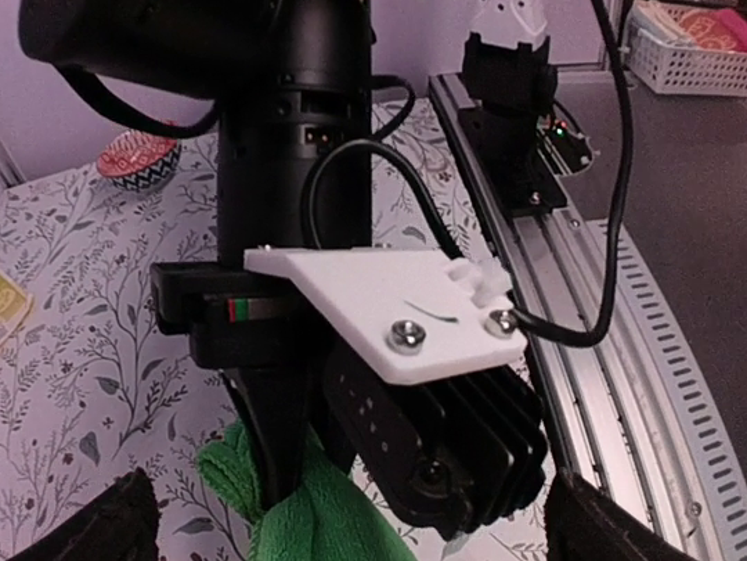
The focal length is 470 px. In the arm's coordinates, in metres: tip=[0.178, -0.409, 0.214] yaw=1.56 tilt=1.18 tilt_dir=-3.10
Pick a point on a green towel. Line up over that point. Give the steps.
Green towel: pixel (324, 549)
Spot straight below the gripper: (376, 545)
Offset right in the picture ≈ -0.018 m
Offset up in the picture ≈ -0.001 m
Picture right, in the arm's axes = (cos(yaw), sin(yaw)) = (cos(1.56), sin(1.56)) = (0.011, 1.000)
Picture up, in the arm's axes = (-sin(yaw), cos(yaw)) = (-1.000, 0.011)
Move = offset right × picture right + offset up × picture up = -0.018 × (0.011, 1.000) + (-0.001) × (-1.000, 0.011) = (0.001, -0.018) m
Goal = tip + move = (0.178, -0.409) + (0.001, -0.018) = (0.179, -0.427) m
Length of the move = √(0.001² + (-0.018)²) = 0.018 m
Already lined up (within 0.02 m)? 0.018 < 0.02, so yes
